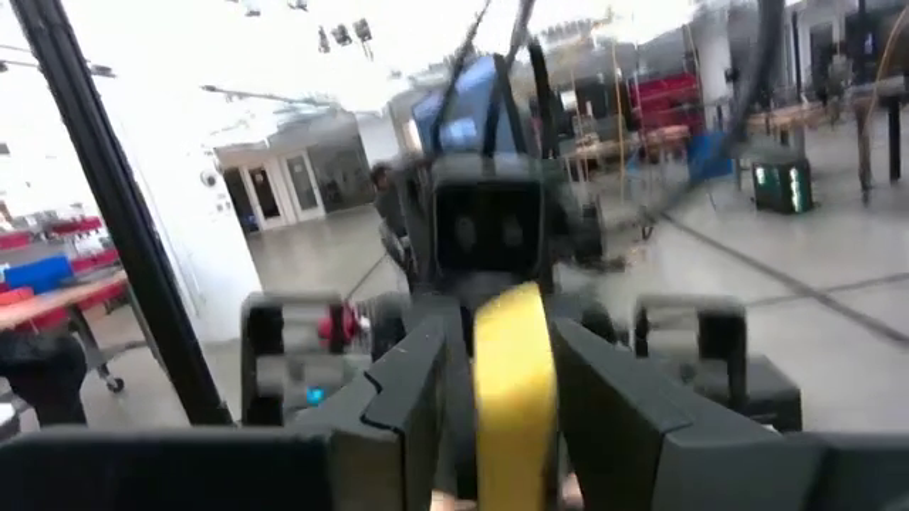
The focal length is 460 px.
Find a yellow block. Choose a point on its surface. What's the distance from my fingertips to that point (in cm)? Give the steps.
Where the fingertips would meet: pixel (499, 336), depth ≈ 10.9 cm
Yellow block: pixel (516, 389), depth ≈ 7.7 cm
Ahead = object depth - fingertip depth = 7.7 - 10.9 = -3.2 cm
Right of the fingertips ≈ 0.0 cm
Down from the fingertips ≈ 0.3 cm
Total distance = √(ahead² + right² + down²) = √((-3.2)² + 0.0² + 0.3²) = 3.2 cm
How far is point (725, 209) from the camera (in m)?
4.709
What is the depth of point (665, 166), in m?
5.230
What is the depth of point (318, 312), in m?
0.182
